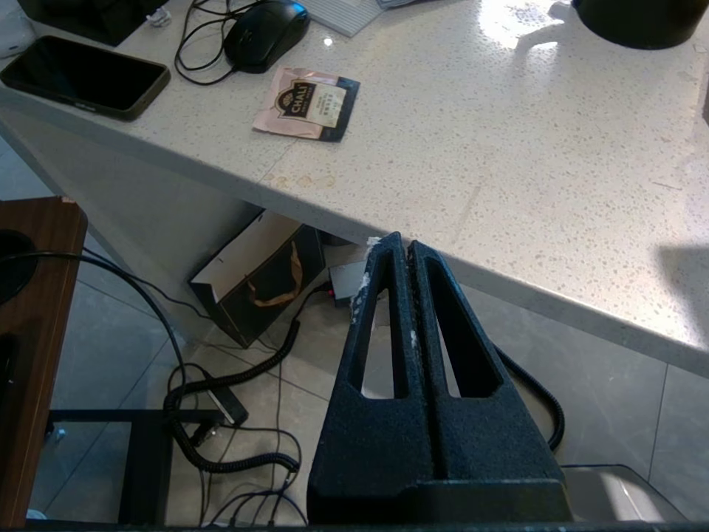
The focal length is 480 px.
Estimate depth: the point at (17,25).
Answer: 53.9 cm
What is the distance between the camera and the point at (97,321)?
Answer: 129.7 cm
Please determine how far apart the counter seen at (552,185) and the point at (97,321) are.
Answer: 124.7 cm
